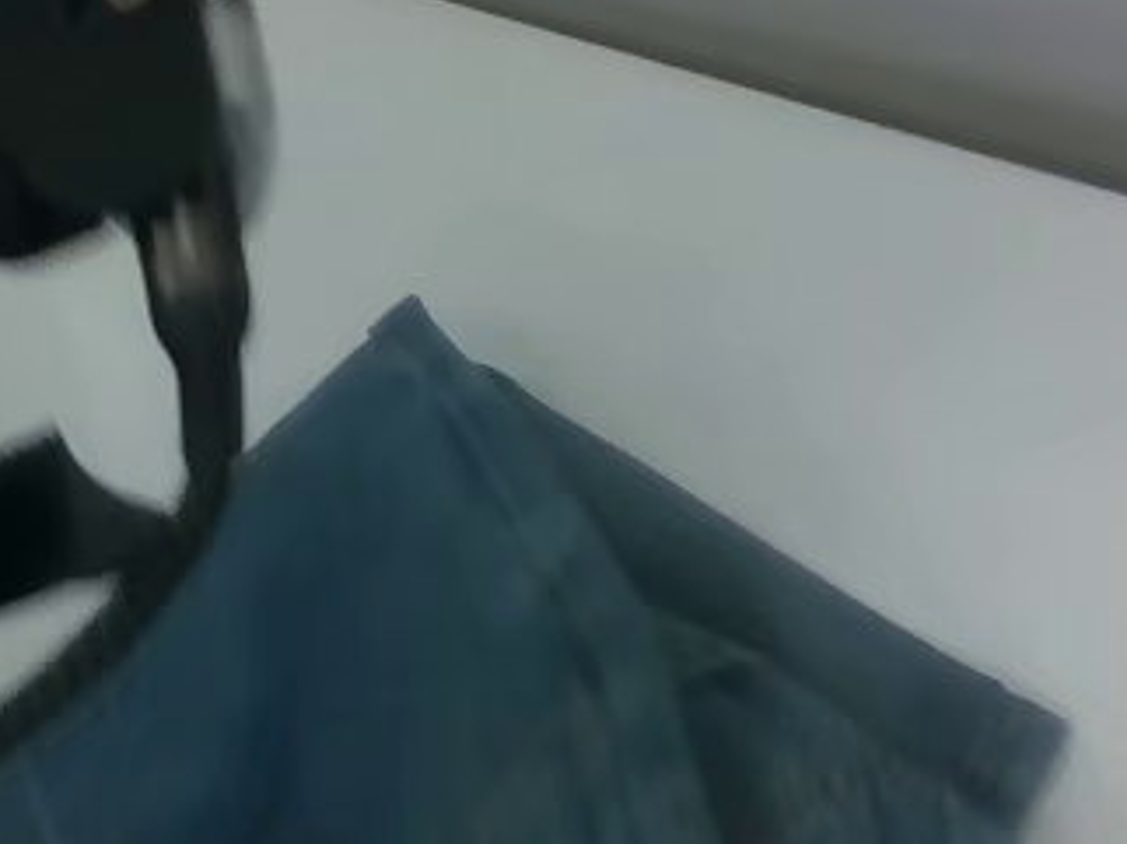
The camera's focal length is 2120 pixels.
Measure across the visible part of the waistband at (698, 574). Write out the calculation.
True size ≈ 3.1 cm
Endpoints: (675, 611), (732, 523)
Apparent size = √((732 − 675)² + (611 − 523)²) = 105 px
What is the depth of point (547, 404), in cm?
63.6
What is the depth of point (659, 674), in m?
0.564
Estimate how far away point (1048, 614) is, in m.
0.551
